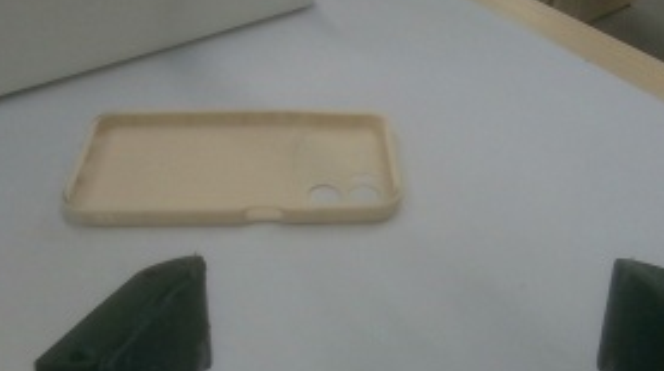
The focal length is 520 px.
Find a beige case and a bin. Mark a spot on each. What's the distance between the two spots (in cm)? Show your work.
Beige case: at (238, 163), depth ≈ 28.8 cm
Bin: at (94, 15), depth ≈ 31.1 cm
Offset in the image plane ≈ 13.2 cm
Depth offset = 31.1 - 28.8 = 2.3 cm
Total distance = √(offset in the image plane² + depth offset²) = √(13.2² + 2.3²) = 13.4 cm
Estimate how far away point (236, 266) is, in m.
0.24
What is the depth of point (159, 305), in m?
0.08
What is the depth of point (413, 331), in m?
0.23
